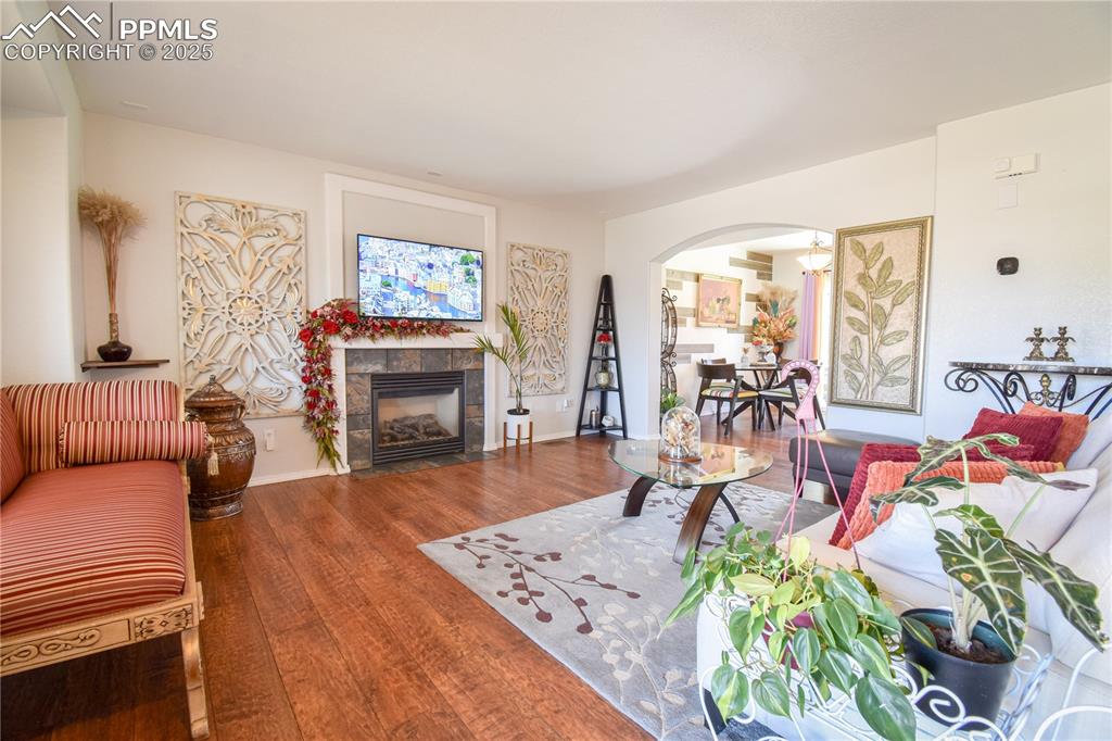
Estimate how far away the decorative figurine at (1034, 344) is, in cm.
259.6
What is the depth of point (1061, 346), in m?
2.427
